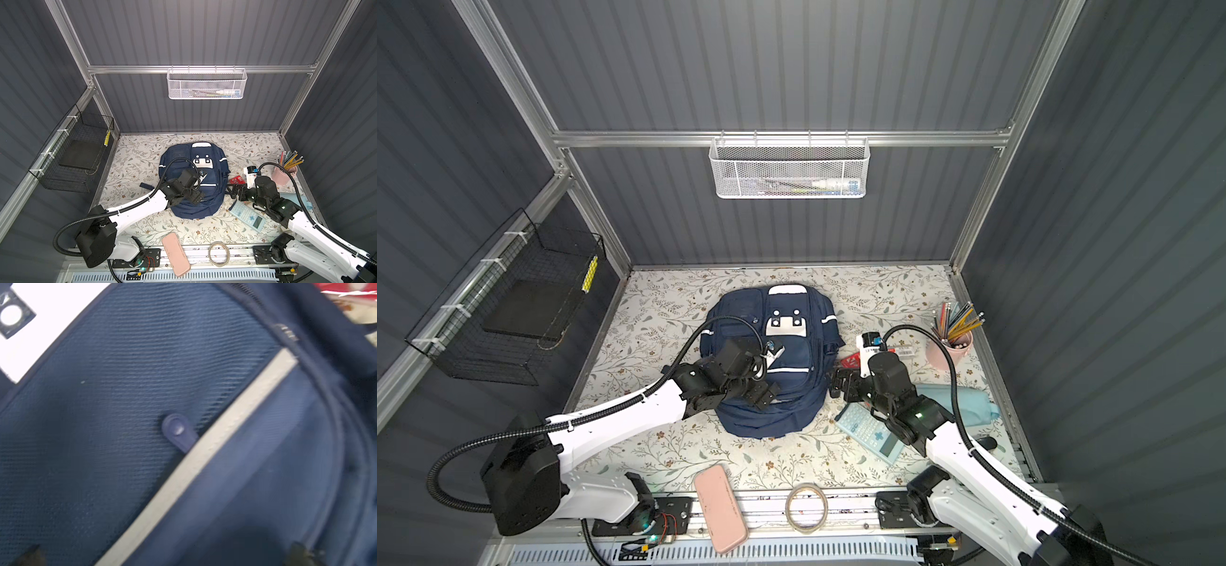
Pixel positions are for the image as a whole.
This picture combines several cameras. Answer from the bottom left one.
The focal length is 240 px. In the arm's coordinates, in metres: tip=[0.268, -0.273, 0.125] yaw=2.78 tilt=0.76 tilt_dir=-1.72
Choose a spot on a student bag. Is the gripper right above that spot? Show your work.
Student bag: at (117, 370)
Going straight down, the gripper lands at: (168, 548)
Offset right in the picture ≈ -0.028 m
Offset up in the picture ≈ 0.083 m
Picture right, in the arm's axes = (cos(yaw), sin(yaw)) = (cos(2.78), sin(2.78)) = (-0.935, 0.354)
Picture up, in the arm's axes = (-sin(yaw), cos(yaw)) = (-0.354, -0.935)
Move = offset right · picture right + offset up · picture up = -0.028 · (-0.935, 0.354) + 0.083 · (-0.354, -0.935) = (-0.003, -0.088) m
New position = tip + move = (0.268, -0.273) + (-0.003, -0.088) = (0.265, -0.361) m
Length of the move = √((-0.003)² + (-0.088)²) = 0.088 m
Lined up (within 0.02 m)? 0.088 ≥ 0.02, so no
